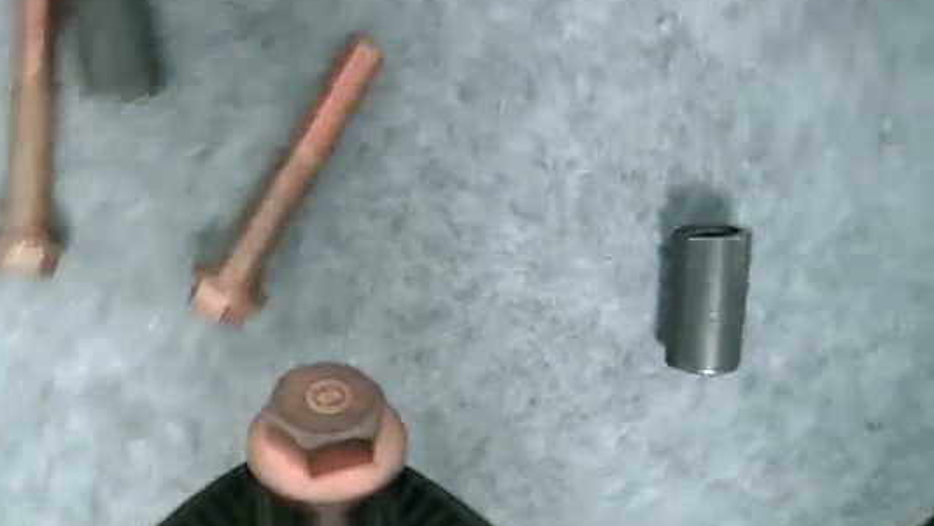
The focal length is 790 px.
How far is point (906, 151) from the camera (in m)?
0.191
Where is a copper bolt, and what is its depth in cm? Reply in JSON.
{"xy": [325, 446], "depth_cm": 10.9}
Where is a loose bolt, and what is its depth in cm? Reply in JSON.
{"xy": [28, 113], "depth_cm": 18.4}
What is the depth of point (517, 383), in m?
0.211
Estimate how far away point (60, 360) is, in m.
0.212
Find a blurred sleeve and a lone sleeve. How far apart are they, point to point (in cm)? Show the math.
Blurred sleeve: pixel (113, 27), depth ≈ 17.4 cm
Lone sleeve: pixel (707, 297), depth ≈ 18.8 cm
Difference in the image plane ≈ 14.8 cm
Depth difference = 18.8 - 17.4 = 1.4 cm
Straight-line distance = √(difference in the image plane² + depth difference²) = √(14.8² + 1.4²) = 14.9 cm
